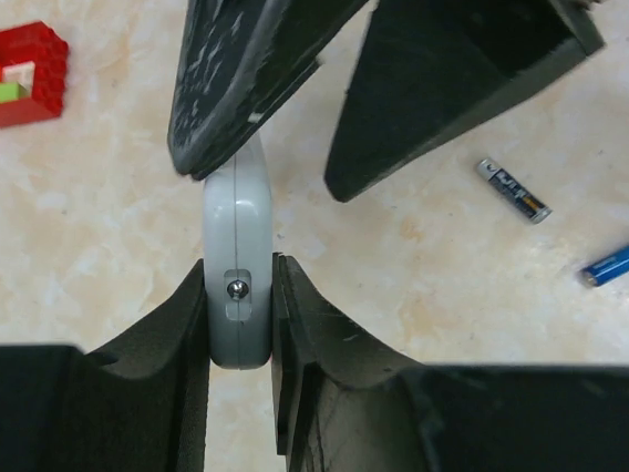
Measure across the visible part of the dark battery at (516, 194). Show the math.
Actual size ≈ 4.2 cm
Opposite edges: (480, 162), (544, 218)
Size in the image = √((544 - 480)² + (218 - 162)²) = 85 px
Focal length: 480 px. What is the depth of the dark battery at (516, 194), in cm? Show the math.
Depth = focal length · actual size / size in the image = 480 · 4.2 / 85 = 23.7 cm
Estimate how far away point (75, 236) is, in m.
0.327
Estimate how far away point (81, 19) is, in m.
0.381
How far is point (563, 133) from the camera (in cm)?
25.7
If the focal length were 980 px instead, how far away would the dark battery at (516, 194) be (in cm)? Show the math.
Depth = focal length · actual size / size in the image = 980 · 4.2 / 85 = 48.4 cm
